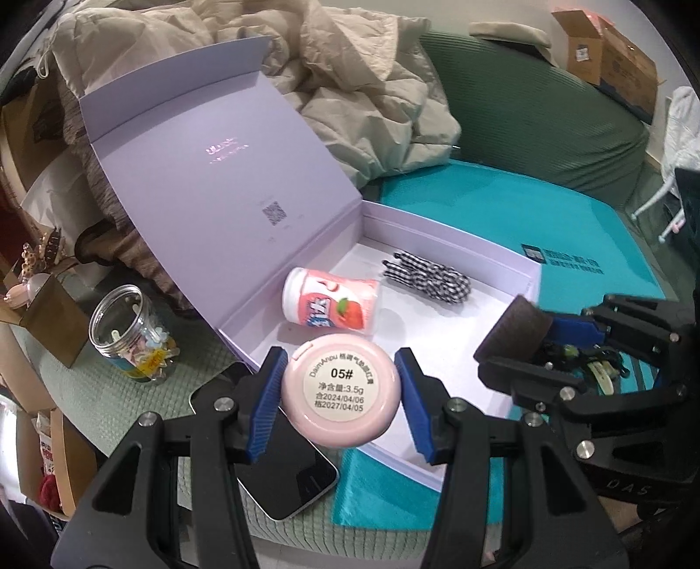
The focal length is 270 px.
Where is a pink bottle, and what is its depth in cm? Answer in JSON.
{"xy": [314, 297], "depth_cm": 22.9}
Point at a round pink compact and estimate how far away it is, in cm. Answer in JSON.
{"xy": [341, 386], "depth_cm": 9.9}
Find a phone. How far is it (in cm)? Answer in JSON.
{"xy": [292, 475], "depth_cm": 16.7}
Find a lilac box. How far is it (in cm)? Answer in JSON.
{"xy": [224, 180], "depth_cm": 22.0}
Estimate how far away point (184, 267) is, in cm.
19.3
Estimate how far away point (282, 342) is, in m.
0.254
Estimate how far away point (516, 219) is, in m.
0.383
